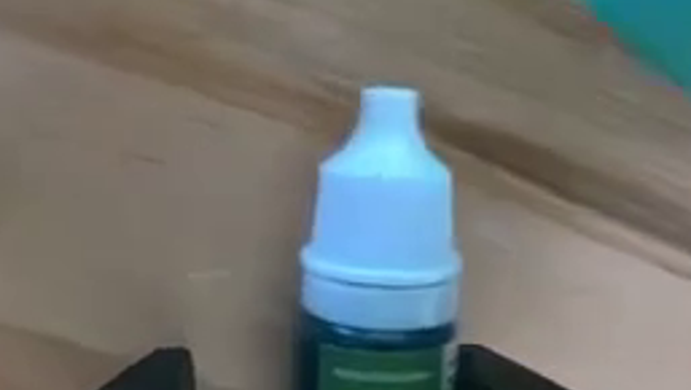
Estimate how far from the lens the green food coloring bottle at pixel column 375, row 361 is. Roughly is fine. Relative to the camera, the green food coloring bottle at pixel column 375, row 361 sits at a depth of 4 inches.
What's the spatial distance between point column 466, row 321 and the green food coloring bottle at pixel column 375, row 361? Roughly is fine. The real-world distance between point column 466, row 321 and the green food coloring bottle at pixel column 375, row 361 is approximately 1 inch.
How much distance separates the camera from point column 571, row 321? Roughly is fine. Point column 571, row 321 appears at a camera distance of 5 inches.
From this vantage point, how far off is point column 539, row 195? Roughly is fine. From the viewpoint of this photo, point column 539, row 195 is 4 inches away.
